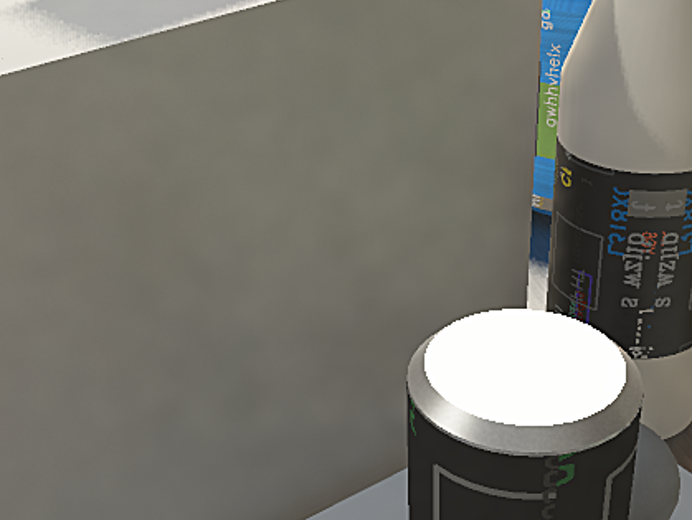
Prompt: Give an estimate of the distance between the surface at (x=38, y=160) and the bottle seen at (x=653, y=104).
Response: 196 millimetres

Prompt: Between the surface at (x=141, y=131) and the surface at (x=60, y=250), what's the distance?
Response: 39 millimetres

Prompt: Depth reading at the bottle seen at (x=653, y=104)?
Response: 372 millimetres

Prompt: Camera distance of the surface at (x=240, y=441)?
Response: 376 millimetres

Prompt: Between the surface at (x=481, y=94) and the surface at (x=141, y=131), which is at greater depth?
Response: the surface at (x=481, y=94)

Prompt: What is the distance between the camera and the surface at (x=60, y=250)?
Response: 306 millimetres

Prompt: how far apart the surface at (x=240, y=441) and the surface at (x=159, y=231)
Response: 88 millimetres

